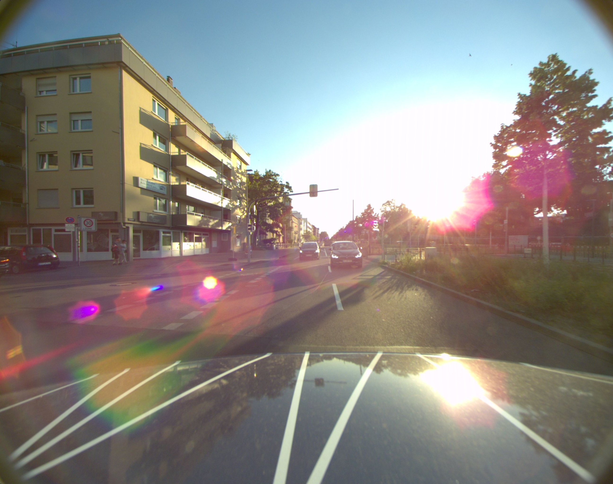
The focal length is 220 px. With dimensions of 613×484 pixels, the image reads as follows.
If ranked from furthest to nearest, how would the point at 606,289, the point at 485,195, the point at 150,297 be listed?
the point at 485,195 → the point at 150,297 → the point at 606,289

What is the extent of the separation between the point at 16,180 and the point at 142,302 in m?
19.9

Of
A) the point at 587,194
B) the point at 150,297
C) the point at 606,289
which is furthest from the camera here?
the point at 587,194

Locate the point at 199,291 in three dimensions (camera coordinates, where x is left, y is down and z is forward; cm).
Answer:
(375, 164, 747)

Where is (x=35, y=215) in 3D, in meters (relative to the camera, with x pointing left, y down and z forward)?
(20.36, -2.15, 16.13)

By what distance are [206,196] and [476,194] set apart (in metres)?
66.1

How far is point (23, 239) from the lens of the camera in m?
16.6

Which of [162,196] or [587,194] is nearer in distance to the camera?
[162,196]

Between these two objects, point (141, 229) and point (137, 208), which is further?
point (141, 229)

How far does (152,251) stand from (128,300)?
583 inches

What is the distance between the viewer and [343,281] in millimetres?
8942

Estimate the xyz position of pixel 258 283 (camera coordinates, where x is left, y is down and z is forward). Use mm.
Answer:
(2007, 1585, 8820)

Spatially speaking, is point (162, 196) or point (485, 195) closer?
point (162, 196)

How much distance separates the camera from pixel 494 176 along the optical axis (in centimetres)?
5506

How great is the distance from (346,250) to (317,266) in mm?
2234

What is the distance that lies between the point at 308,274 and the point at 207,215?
20.1m

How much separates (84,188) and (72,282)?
9.97 meters

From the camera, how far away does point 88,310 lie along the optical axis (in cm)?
555

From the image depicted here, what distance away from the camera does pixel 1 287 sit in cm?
854

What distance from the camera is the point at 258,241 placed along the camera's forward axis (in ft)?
147

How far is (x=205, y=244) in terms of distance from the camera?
26.0m

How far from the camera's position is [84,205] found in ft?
51.8

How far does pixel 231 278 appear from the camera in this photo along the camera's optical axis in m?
10.4
